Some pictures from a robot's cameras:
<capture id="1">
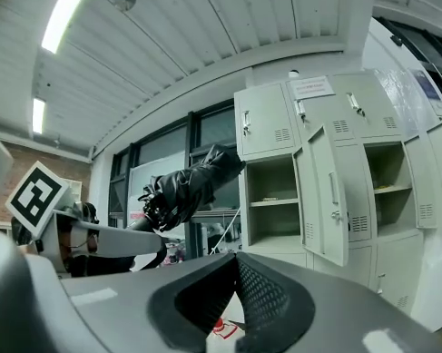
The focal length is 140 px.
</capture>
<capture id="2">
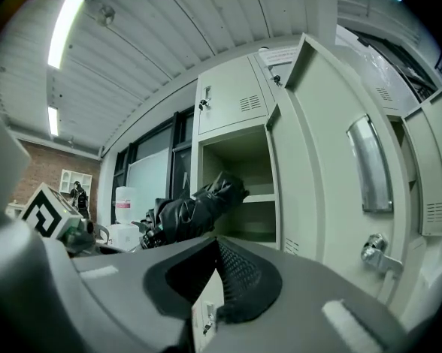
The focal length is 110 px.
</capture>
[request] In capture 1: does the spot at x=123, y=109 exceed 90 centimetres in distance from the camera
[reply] Yes.
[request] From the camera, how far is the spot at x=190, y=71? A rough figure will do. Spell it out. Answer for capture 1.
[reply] One hundred sixty-three centimetres.
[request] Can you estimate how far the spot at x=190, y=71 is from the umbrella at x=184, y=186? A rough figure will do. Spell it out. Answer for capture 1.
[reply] Two hundred eight centimetres.
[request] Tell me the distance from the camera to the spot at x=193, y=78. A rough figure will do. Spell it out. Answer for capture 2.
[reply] One hundred twenty-four centimetres.
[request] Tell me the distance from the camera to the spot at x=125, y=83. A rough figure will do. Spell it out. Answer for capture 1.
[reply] One hundred sixty-five centimetres.
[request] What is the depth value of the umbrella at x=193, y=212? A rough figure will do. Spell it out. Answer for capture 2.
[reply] Sixteen centimetres.
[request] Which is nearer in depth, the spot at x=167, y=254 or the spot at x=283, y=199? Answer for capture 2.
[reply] The spot at x=167, y=254.
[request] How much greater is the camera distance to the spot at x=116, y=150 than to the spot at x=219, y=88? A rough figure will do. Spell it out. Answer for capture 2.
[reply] Two hundred twenty-three centimetres.
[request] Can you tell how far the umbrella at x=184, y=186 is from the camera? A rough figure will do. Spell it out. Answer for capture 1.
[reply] Twenty centimetres.
